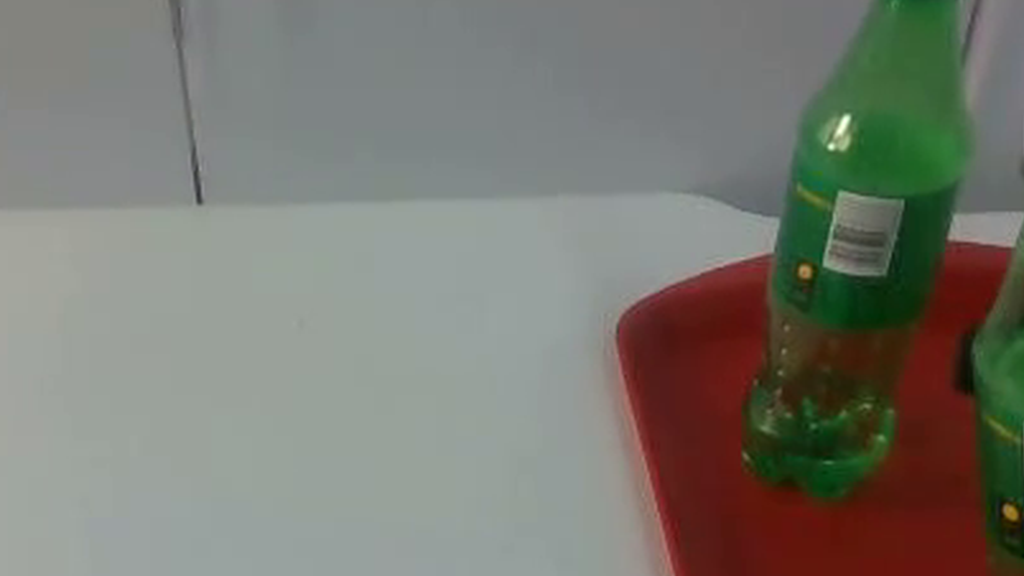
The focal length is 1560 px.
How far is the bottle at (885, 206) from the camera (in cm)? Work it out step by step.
Physical span ≈ 5.7 cm
Endpoints: (791, 180), (948, 224)
Apparent span = √((948 − 791)² + (224 − 180)²) = 163 px
Depth = focal length × physical span / apparent span = 1560 × 5.7 / 163 = 54.6 cm
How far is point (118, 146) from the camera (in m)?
0.84
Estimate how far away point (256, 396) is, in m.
0.74
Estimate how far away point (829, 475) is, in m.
0.66
